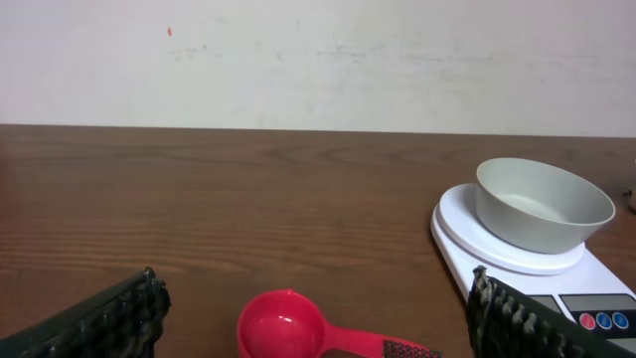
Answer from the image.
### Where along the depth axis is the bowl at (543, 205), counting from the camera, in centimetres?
It's roughly 35.8 centimetres from the lens.

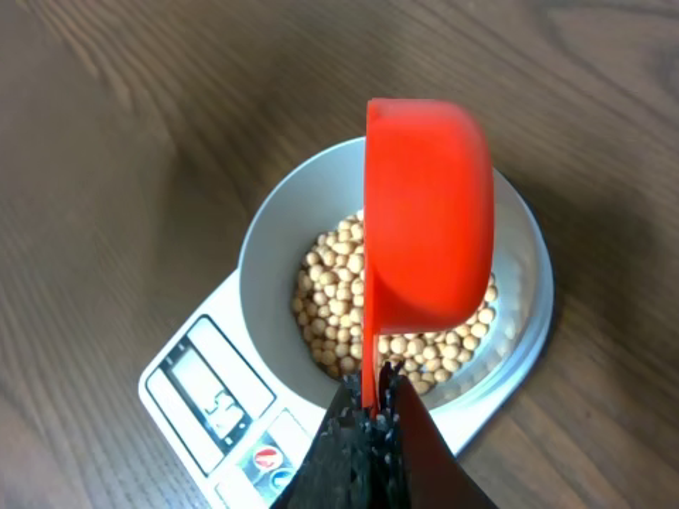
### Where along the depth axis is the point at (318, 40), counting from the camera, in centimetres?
It's roughly 35.3 centimetres from the lens.

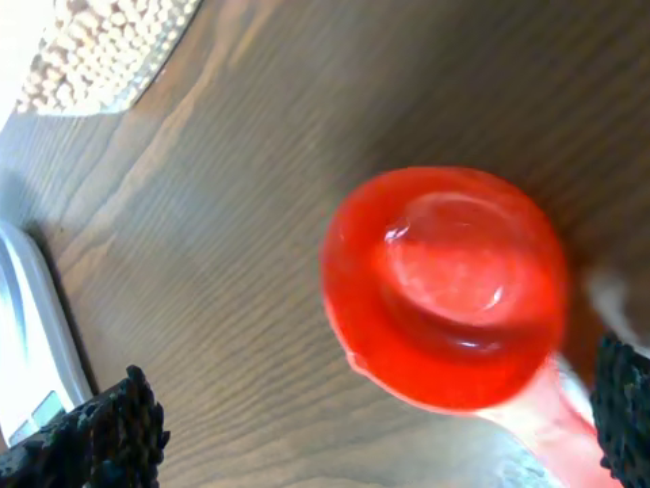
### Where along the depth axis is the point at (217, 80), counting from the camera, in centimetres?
It's roughly 20.2 centimetres from the lens.

